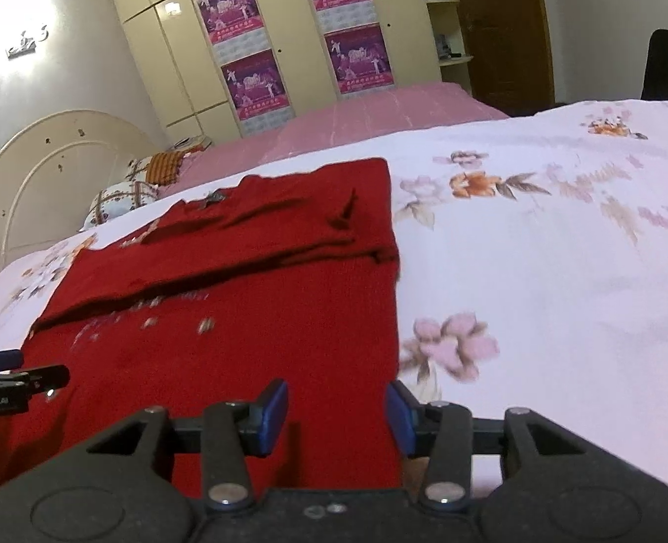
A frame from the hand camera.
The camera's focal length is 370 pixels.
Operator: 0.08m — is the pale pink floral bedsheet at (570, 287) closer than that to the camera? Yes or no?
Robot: No.
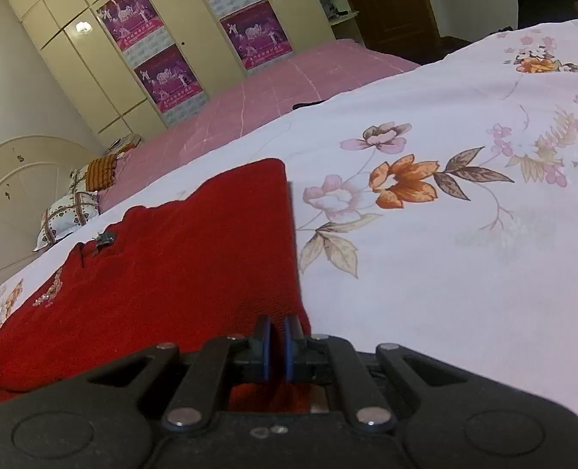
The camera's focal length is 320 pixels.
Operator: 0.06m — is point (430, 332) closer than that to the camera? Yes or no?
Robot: No.
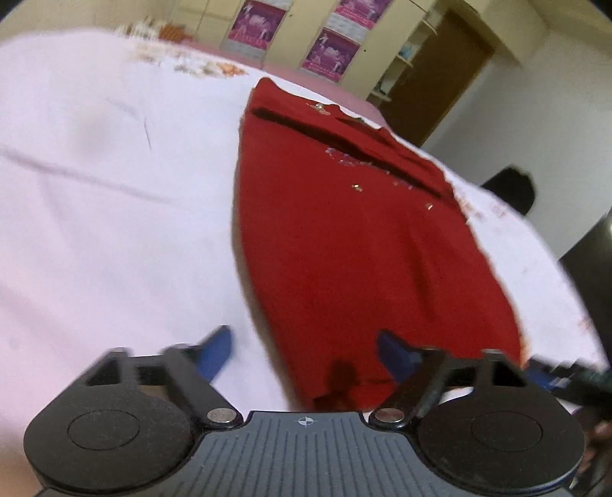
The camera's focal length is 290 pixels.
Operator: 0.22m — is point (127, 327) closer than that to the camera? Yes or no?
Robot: Yes.
